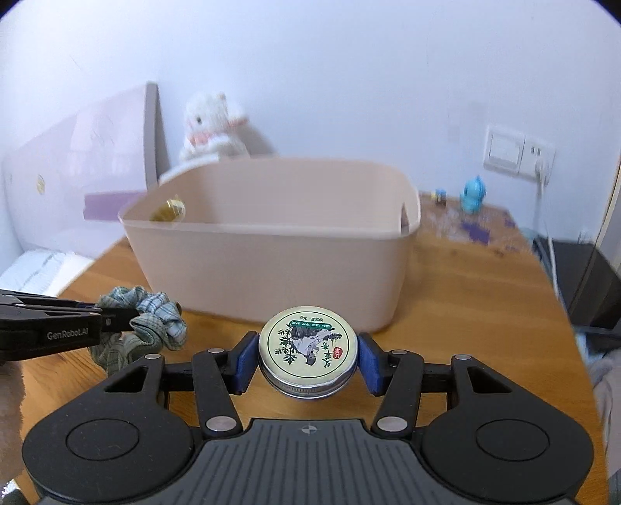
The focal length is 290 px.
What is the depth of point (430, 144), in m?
0.528
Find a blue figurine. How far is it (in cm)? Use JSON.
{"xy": [473, 195], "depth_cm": 49.7}
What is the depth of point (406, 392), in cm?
7.1
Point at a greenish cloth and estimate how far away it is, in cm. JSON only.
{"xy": [158, 326], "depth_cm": 19.1}
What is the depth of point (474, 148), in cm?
49.9
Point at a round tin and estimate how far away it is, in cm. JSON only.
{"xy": [307, 346], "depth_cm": 12.3}
